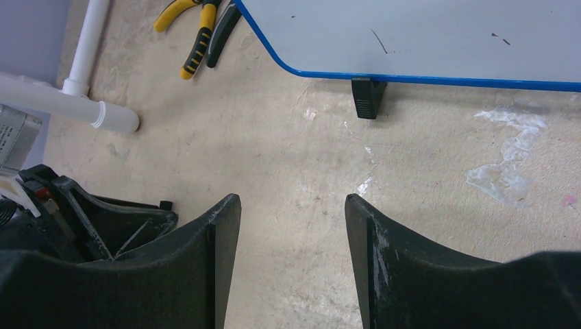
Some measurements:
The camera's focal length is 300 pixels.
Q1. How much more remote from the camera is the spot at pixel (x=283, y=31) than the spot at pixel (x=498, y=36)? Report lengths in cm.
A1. 6.0

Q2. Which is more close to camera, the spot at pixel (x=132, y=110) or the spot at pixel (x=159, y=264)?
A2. spot at pixel (x=159, y=264)

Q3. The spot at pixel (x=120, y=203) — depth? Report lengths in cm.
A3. 29.8

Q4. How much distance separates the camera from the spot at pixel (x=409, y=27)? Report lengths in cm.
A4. 14.7

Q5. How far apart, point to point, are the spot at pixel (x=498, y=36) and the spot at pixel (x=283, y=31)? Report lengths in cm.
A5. 11.9

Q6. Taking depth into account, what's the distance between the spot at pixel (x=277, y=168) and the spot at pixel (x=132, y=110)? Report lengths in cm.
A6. 24.7

